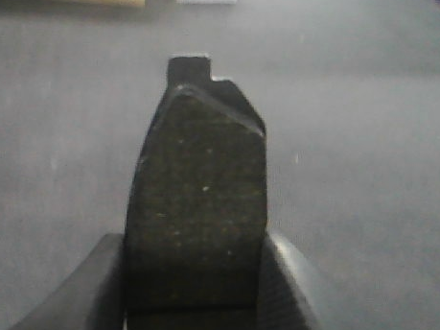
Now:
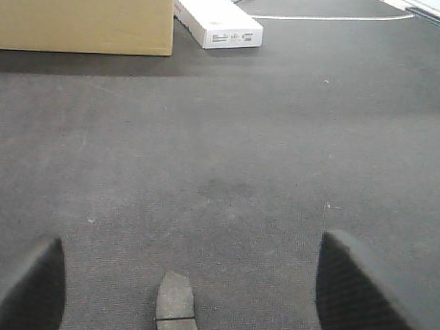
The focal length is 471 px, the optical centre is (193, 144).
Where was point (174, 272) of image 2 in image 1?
hidden
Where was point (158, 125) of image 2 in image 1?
[128, 73]
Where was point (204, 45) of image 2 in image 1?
out of view
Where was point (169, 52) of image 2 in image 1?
[141, 0]
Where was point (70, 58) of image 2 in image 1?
[36, 1]
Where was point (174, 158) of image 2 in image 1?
[143, 107]
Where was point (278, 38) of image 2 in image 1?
out of view
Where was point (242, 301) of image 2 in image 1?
hidden
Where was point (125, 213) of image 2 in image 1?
[89, 158]
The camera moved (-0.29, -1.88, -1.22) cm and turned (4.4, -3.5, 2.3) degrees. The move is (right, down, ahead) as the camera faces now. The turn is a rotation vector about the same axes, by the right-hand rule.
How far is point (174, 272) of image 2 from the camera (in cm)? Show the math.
Match in image 1: hidden, so can't triangulate
Depth ≈ 43.9 cm
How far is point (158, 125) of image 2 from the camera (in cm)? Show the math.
Match in image 1: (128, 73)
Lens distortion: small
Corrected for the turn = (128, 73) rotated by (-4.4, 3.5, -2.3) degrees = (156, 112)
Parallax in y = 112 − 125 = -13 px
Pixels from centre = 112 − 144 = -32 px
Depth = (focal length × move down − pixels from centre × move ahead) / parallax = (471 × (-1.88) − (-32) × (-1.22)) / (-13) = (-885.48 − 39.04) / (-13) = -924.52 / (-13) = 71.1 cm
